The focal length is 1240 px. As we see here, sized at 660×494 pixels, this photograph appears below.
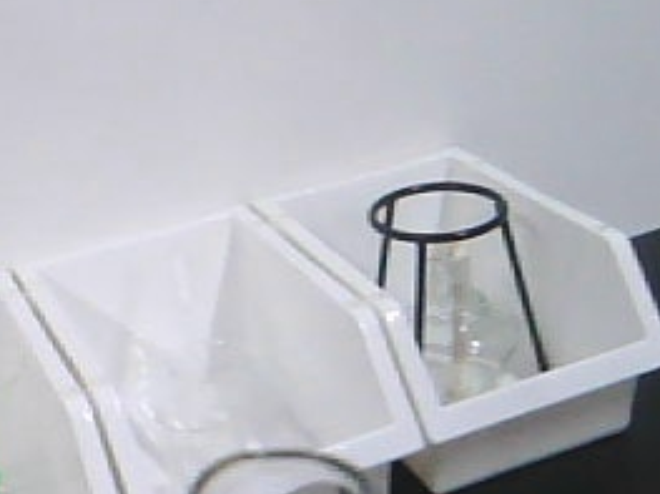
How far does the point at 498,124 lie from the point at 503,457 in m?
0.28

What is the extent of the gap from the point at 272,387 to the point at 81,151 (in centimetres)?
18.4

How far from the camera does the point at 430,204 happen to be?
0.76 m

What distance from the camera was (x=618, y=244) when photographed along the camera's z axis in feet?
2.31

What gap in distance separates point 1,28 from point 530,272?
0.34 metres

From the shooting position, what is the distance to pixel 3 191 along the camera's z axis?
0.73 metres

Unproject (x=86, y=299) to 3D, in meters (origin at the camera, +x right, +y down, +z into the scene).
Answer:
(-0.151, 0.033, 0.762)

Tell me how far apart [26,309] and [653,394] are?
0.38 meters

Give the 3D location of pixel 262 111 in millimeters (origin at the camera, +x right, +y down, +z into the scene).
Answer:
(-42, -85, 787)

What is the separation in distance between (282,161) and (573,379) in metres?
0.25

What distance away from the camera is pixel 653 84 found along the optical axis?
0.92 meters

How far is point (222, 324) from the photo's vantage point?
799 mm

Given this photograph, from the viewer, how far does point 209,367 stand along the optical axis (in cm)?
79.7

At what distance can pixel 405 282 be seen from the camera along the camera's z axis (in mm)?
711

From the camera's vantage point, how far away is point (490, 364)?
2.539ft

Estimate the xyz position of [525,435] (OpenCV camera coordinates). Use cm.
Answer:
(10.8, 10.4, 68.3)

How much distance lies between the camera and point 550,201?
758mm

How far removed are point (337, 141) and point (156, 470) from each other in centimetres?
24.8
